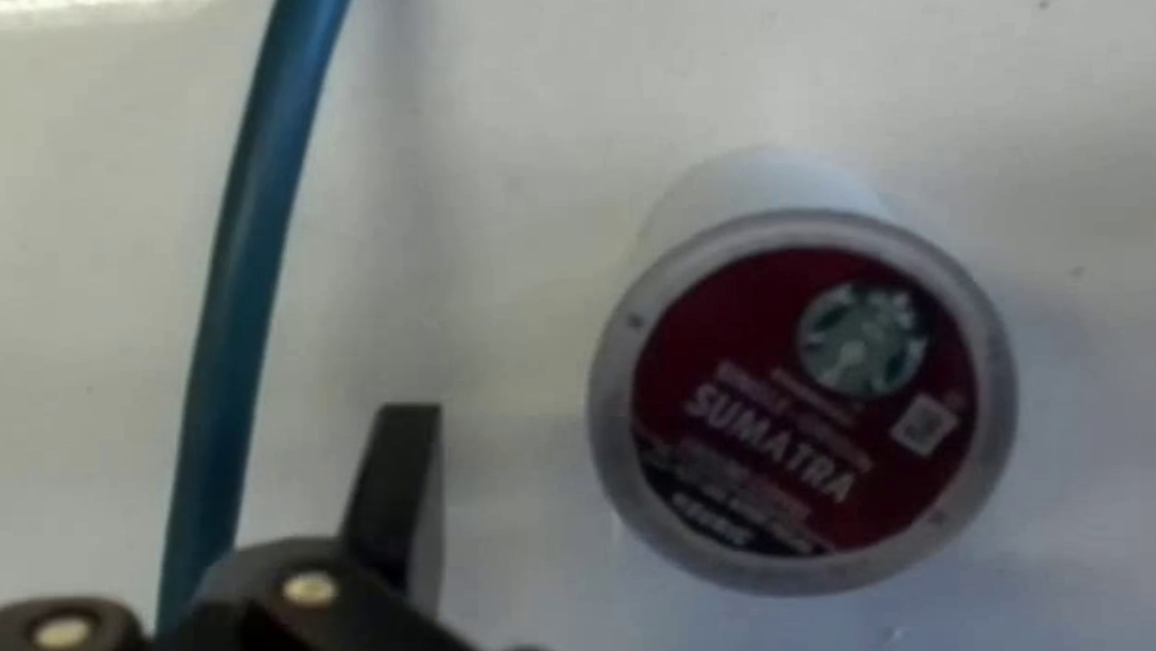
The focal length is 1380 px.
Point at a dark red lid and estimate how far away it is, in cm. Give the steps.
Position in the image: (807, 404)
Opposite edges: (590, 400), (1010, 400)
Size in the image = 1010 − 590 = 420 px
Physical size ≈ 4.8 cm
Depth = focal length × physical size ÷ size in the image = 1380 × 4.8 ÷ 420 = 15.8 cm
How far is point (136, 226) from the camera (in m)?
0.200
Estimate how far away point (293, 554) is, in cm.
11.9
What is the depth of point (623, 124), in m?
0.188
